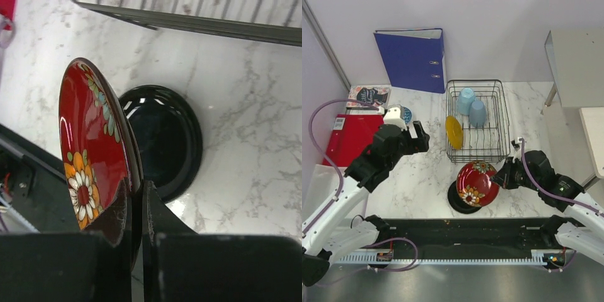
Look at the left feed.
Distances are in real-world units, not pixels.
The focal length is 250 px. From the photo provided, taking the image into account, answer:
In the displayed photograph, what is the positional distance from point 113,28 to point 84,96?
0.21m

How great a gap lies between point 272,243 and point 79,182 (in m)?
0.22

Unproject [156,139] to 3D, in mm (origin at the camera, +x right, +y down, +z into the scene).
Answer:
(7, -14, 311)

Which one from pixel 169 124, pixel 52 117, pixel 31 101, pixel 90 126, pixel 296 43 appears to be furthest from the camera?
pixel 31 101

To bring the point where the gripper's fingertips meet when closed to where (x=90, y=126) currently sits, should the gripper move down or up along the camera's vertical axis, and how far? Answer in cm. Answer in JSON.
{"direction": "up", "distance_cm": 4.1}

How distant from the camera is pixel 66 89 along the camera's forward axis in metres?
0.20

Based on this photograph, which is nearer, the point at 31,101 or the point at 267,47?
the point at 267,47

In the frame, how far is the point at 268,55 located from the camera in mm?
250

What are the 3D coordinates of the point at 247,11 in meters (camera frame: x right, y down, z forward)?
(0.100, -0.146, 0.258)

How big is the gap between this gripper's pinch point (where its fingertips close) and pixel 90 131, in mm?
76

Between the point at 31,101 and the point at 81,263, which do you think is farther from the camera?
the point at 31,101

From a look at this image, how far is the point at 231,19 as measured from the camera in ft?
0.88

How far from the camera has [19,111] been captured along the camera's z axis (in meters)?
0.48

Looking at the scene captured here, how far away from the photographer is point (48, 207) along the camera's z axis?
433 millimetres

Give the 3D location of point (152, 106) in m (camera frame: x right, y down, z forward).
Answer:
(0.002, -0.055, 0.305)

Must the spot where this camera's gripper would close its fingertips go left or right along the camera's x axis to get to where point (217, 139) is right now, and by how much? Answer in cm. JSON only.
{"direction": "right", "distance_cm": 8.2}

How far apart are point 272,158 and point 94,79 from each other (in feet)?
0.64

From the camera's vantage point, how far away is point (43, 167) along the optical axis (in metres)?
0.44

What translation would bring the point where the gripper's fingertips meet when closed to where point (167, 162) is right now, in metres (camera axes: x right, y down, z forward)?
(0.027, -0.008, 0.154)

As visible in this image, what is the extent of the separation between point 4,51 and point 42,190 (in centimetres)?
30.4

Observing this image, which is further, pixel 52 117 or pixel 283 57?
pixel 52 117

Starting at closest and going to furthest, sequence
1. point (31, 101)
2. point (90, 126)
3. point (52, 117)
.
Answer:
1. point (90, 126)
2. point (52, 117)
3. point (31, 101)

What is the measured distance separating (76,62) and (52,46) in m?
0.30

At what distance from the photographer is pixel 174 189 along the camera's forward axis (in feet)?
0.94

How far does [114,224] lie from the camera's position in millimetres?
82

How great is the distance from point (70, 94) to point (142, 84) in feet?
0.47

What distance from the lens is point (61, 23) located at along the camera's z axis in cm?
40.3
